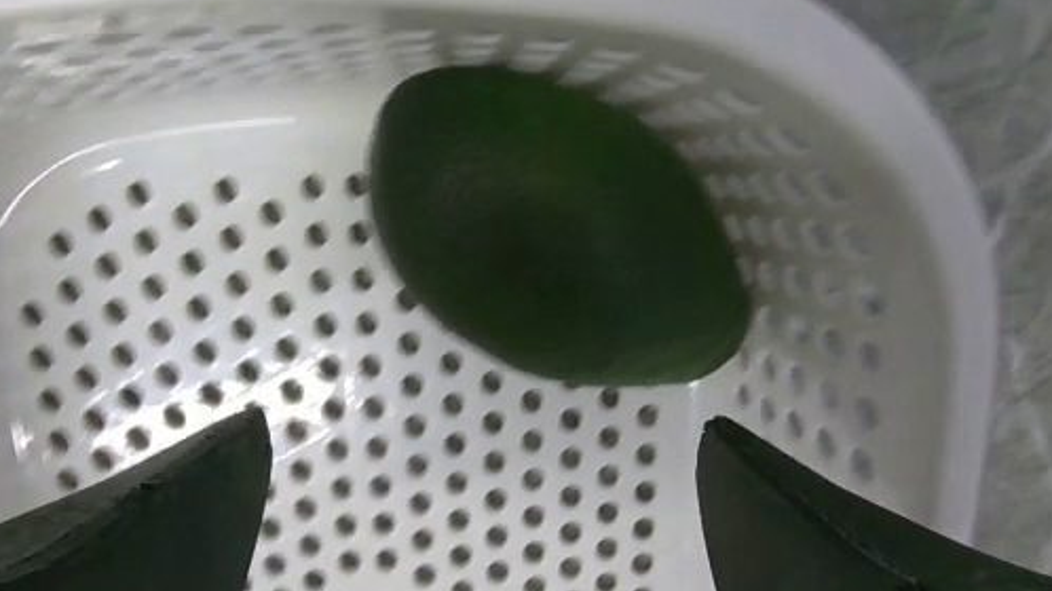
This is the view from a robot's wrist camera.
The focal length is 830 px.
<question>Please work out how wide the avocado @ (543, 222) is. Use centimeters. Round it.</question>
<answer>around 5 cm</answer>
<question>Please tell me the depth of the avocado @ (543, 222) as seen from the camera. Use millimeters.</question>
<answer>around 157 mm</answer>
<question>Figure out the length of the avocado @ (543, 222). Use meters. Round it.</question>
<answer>around 0.09 m</answer>
